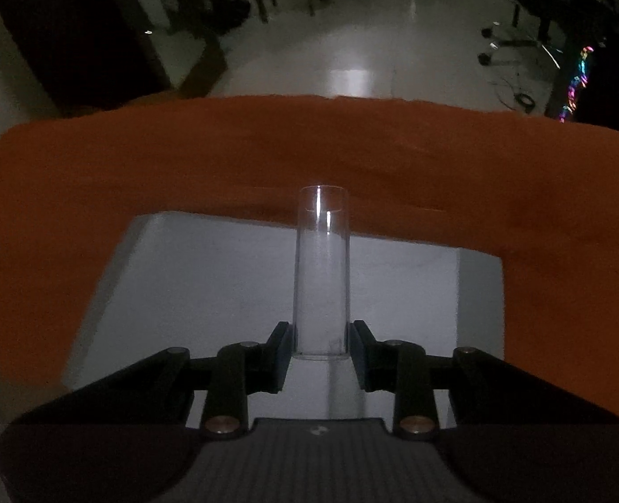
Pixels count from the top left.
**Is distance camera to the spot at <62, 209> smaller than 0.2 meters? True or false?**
False

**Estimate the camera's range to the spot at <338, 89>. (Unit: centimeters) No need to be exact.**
116 centimeters

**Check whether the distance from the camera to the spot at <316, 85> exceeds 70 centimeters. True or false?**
True

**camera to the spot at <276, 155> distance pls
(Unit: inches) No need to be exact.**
15 inches

